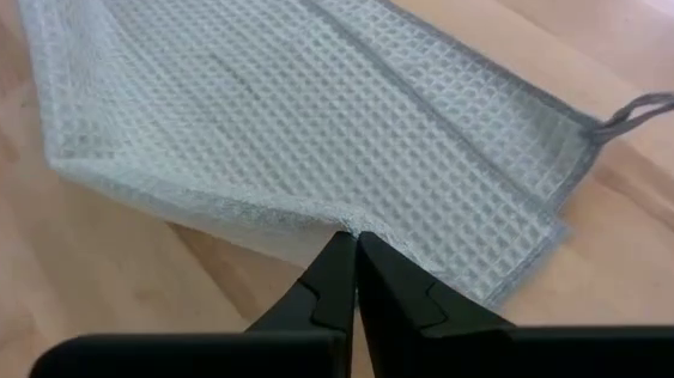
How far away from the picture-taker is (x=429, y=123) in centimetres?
20.3

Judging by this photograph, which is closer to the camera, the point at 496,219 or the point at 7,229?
the point at 496,219

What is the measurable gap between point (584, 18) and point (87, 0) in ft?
1.017

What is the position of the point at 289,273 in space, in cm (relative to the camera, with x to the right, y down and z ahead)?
(-2.4, 4.2, 19.4)

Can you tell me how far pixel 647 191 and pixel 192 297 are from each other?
22.3cm

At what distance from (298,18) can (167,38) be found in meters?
0.085

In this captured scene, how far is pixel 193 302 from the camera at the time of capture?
196 mm

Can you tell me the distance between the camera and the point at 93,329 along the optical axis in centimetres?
19.9

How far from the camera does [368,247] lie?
0.310ft

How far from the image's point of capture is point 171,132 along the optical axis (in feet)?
0.724

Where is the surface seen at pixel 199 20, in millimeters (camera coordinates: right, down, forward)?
(-87, -106, 243)

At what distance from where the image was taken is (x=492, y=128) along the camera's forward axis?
0.198 metres

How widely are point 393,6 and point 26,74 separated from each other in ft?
0.812

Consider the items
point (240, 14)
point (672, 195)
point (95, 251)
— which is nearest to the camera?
point (672, 195)

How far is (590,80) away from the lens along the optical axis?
0.661ft

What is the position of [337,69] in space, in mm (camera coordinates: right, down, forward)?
(0, -67, 219)

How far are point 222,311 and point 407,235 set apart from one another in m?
0.099

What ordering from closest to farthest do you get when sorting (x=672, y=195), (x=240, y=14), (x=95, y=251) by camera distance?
(x=672, y=195)
(x=95, y=251)
(x=240, y=14)

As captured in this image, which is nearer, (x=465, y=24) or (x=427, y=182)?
(x=427, y=182)

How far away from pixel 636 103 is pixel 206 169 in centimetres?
22.1

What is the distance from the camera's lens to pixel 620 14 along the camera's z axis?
21.0 centimetres

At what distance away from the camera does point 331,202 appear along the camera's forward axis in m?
0.198

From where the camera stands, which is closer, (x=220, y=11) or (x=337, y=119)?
(x=337, y=119)
